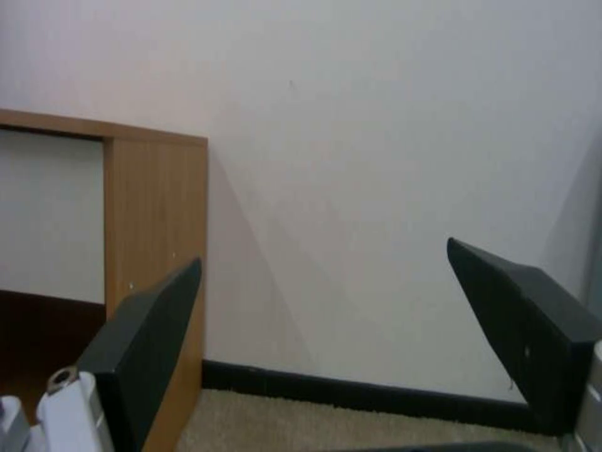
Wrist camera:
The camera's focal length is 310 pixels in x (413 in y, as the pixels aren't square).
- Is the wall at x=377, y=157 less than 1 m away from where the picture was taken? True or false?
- True.
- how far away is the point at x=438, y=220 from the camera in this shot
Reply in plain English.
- The point at x=438, y=220 appears at a camera distance of 0.656 m.
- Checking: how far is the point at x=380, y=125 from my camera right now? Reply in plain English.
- Measured from the camera, the point at x=380, y=125 is 0.638 m away.
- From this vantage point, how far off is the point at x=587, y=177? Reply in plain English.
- The point at x=587, y=177 appears at a camera distance of 0.627 m.
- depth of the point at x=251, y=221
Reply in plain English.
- Measured from the camera, the point at x=251, y=221 is 0.679 m away.
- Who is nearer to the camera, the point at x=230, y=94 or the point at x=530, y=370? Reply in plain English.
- Looking at the point at x=230, y=94 and the point at x=530, y=370, what sits nearer the lens is the point at x=530, y=370.
